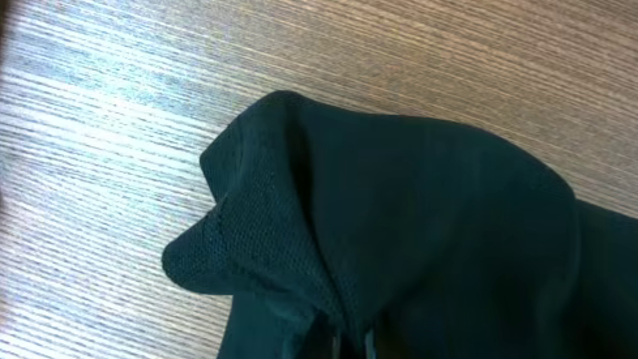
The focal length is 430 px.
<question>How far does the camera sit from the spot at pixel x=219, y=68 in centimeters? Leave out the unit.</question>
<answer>17.6</answer>
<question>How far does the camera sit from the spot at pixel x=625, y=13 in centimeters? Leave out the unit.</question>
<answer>18.0</answer>
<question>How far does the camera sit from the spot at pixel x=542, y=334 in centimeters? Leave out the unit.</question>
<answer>16.7</answer>
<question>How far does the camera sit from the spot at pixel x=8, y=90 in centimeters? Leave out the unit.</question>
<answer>17.4</answer>
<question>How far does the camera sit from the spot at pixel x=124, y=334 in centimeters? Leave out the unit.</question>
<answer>17.1</answer>
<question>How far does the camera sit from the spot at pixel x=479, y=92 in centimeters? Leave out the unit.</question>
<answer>17.7</answer>
